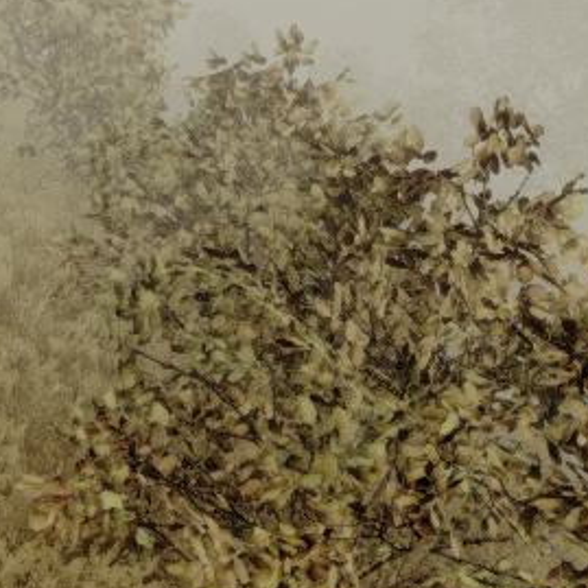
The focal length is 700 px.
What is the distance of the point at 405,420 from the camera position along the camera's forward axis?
2.96 meters

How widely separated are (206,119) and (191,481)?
328 centimetres

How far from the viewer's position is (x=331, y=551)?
2.85 meters

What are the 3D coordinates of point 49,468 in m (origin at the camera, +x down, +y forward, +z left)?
(1.07, 4.21, 1.53)

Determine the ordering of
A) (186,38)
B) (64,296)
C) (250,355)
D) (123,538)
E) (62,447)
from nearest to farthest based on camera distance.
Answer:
(250,355) < (123,538) < (62,447) < (64,296) < (186,38)

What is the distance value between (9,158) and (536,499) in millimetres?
7106

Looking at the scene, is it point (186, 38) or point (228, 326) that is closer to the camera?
point (228, 326)

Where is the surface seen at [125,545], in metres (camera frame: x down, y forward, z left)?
(1.30, 3.69, 0.91)

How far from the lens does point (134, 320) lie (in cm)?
325

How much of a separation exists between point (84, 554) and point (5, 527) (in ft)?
2.15

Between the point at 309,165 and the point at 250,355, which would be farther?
the point at 309,165

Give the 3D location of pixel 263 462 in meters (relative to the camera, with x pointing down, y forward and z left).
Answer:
(0.67, 2.94, 0.15)

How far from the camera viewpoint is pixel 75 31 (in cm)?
819

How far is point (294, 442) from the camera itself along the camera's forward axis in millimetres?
3496

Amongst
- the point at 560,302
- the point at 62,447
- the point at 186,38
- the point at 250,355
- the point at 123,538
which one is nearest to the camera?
the point at 560,302

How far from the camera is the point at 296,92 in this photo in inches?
192

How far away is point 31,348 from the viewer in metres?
5.29

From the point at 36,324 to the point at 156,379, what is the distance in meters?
1.07

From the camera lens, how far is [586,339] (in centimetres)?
254

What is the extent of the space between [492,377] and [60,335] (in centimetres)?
342

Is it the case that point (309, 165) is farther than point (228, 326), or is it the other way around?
point (309, 165)

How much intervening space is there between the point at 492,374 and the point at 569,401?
117cm
